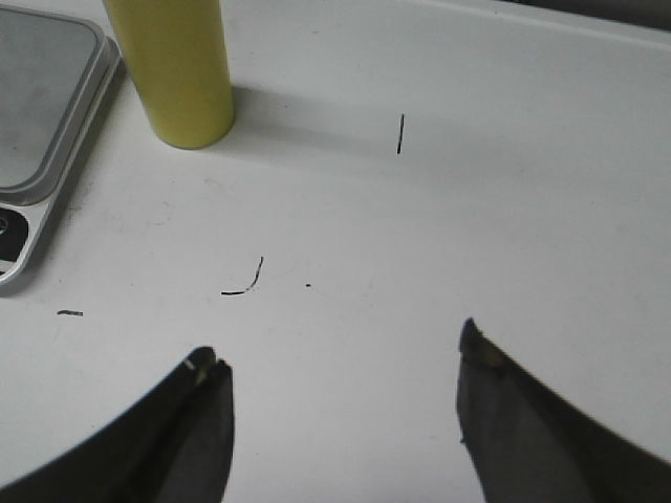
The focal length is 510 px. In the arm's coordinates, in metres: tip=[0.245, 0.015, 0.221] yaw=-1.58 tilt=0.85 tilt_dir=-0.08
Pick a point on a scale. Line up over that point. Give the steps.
Scale: at (59, 62)
Going straight down, the gripper lands at: (321, 462)
Gap right in the picture: about -0.179 m
Gap up in the picture: about 0.251 m
Picture right, in the arm's axes = (cos(yaw), sin(yaw)) = (cos(-1.58), sin(-1.58)) = (-0.009, -1.000)
Picture up, in the arm's axes = (-sin(yaw), cos(yaw)) = (1.000, -0.009)
Move = gap right * picture right + gap up * picture up = -0.179 * (-0.009, -1.000) + 0.251 * (1.000, -0.009) = (0.253, 0.177) m
New position = tip + move = (0.245, 0.015) + (0.253, 0.177) = (0.498, 0.192) m
Length of the move = sqrt(0.253^2 + 0.177^2) = 0.309 m
Lined up to begin with (within 0.02 m)? 0.309 >= 0.02, so no
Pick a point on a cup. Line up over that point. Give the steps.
Cup: at (171, 39)
Going straight down, the gripper lands at: (321, 462)
Gap right in the picture: about -0.084 m
Gap up in the picture: about 0.207 m
Picture right, in the arm's axes = (cos(yaw), sin(yaw)) = (cos(-1.58), sin(-1.58)) = (-0.009, -1.000)
Picture up, in the arm's axes = (-sin(yaw), cos(yaw)) = (1.000, -0.009)
Move = gap right * picture right + gap up * picture up = -0.084 * (-0.009, -1.000) + 0.207 * (1.000, -0.009) = (0.208, 0.082) m
New position = tip + move = (0.245, 0.015) + (0.208, 0.082) = (0.453, 0.097) m
Length of the move = sqrt(0.208^2 + 0.082^2) = 0.224 m
Lined up to begin with (within 0.02 m)? 0.224 >= 0.02, so no
